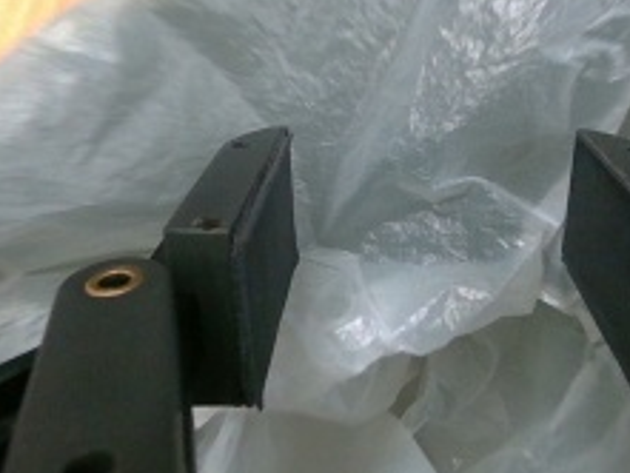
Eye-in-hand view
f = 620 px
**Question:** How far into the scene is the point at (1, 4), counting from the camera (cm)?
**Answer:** 35.0 cm.

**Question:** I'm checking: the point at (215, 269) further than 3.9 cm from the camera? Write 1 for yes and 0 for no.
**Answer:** 1

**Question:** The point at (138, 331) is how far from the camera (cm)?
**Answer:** 7.0 cm.

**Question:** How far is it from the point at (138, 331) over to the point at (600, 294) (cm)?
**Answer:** 6.9 cm.

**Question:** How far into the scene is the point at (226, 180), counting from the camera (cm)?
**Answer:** 9.4 cm.

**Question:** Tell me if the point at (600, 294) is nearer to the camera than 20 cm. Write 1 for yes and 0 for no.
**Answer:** 1

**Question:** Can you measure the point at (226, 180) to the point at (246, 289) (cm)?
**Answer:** 1.9 cm.

